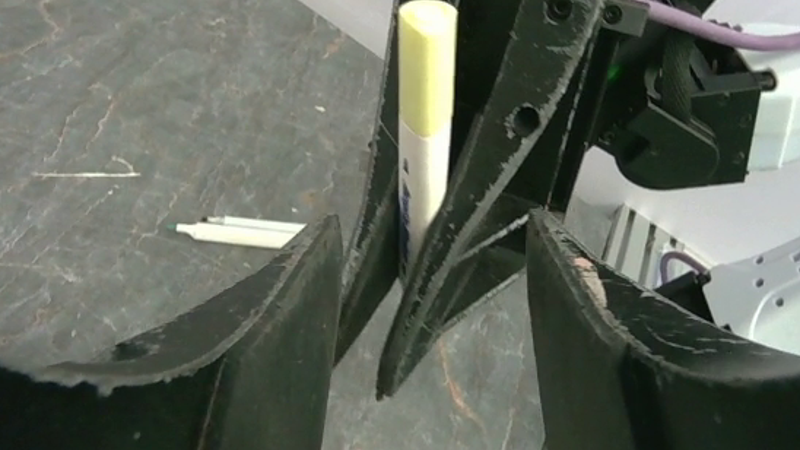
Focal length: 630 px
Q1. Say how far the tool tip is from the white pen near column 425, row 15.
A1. Something like 5.0 centimeters.

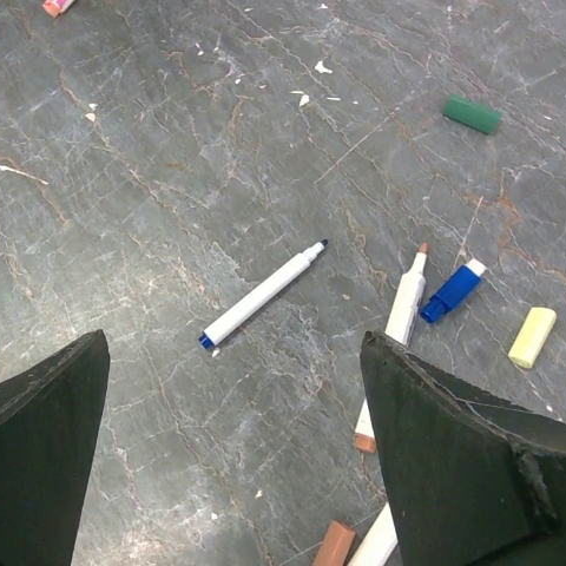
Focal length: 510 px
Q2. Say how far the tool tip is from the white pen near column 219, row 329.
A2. Something like 11.2 centimeters.

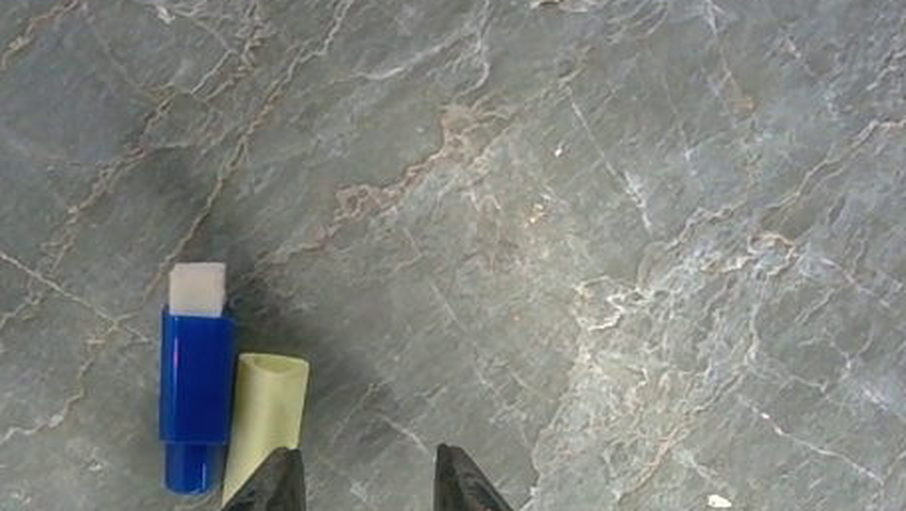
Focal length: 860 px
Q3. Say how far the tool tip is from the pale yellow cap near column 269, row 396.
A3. Something like 2.1 centimeters.

